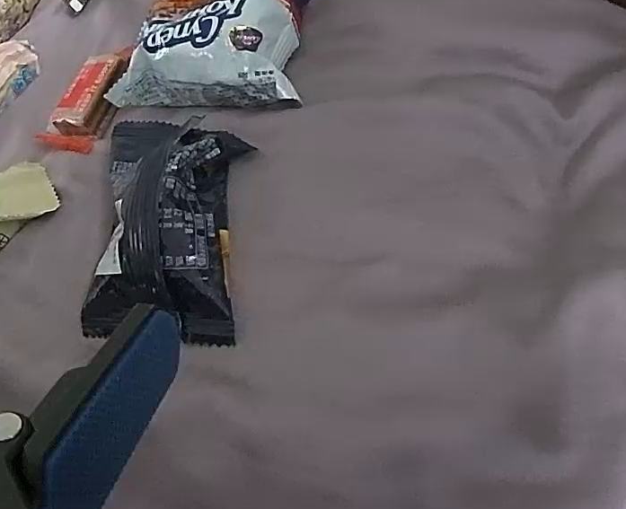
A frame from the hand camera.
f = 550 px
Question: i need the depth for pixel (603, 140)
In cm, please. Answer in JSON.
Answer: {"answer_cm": 16.0}

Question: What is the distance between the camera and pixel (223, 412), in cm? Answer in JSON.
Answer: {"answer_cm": 15.2}

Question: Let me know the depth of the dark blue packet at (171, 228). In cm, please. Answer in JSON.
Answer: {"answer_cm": 15.8}

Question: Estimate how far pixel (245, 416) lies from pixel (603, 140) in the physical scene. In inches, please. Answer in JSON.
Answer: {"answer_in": 5.5}

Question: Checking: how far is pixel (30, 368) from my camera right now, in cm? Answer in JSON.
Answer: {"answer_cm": 17.6}

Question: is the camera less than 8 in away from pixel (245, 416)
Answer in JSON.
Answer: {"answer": true}

